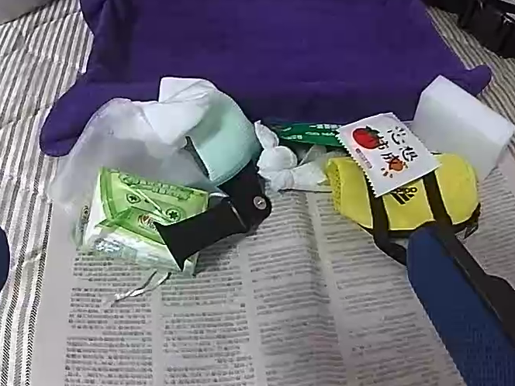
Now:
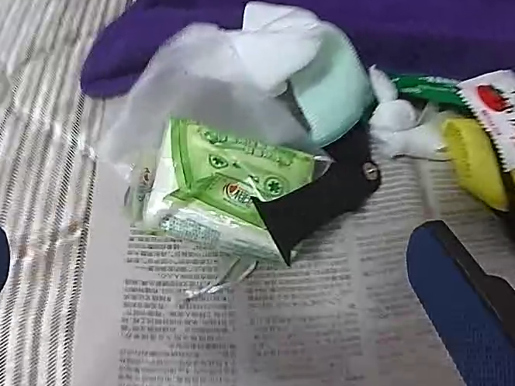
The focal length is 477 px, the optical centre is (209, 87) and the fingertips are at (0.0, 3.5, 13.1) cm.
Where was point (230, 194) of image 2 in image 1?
[143, 221]
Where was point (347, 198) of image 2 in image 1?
[235, 223]
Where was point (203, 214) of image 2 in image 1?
[124, 237]
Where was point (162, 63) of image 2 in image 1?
[94, 129]
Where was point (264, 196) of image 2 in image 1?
[165, 222]
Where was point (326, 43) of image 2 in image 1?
[214, 107]
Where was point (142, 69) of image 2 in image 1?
[80, 133]
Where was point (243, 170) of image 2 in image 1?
[151, 204]
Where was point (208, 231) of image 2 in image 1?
[128, 249]
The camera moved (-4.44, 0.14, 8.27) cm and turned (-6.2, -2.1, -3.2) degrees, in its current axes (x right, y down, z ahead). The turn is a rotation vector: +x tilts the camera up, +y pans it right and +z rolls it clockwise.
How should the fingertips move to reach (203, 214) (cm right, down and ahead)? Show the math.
Match in image 1: (124, 237)
Lens distortion: too large to triangulate
Estimated depth ~ 21.2 cm
Right of the camera ~ -0.3 cm
Down from the camera ~ 5.8 cm
From the fingertips = (right, down, depth) - fingertips = (-0.3, 5.8, 21.2) - (0.0, 3.5, 13.1) = (-0.3, 2.3, 8.1) cm
Between the fingers? no
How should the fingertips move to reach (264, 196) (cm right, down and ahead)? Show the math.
Match in image 1: (165, 222)
Lens distortion: small
With the camera's turn undone = (165, 222) rotated by (6.2, 2.1, 3.2) degrees = (178, 165)
Disparity in x = 178 - 264 = -86 px
Pixels from centre = 178 - 209 = -31 px
Depth = (focal length * move right - pixels from centre * move ahead) / disparity = (477 * (-4.44) - (-31) * 8.27) / (-86) = (-2117.88 - (-256.37)) / (-86) = -1861.51 / (-86) = 21.6 cm
Right of the camera = (x - centre x) * depth / focal length = (264 - 209) * 21.6 / 477 = 2.5 cm
Down from the camera = (y - centre y) * depth / focal length = (196 - 87) * 21.6 / 477 = 4.9 cm
From the fingertips = (right, down, depth) - fingertips = (2.5, 4.9, 21.6) - (0.0, 3.5, 13.1) = (2.5, 1.4, 8.5) cm
Between the fingers? no
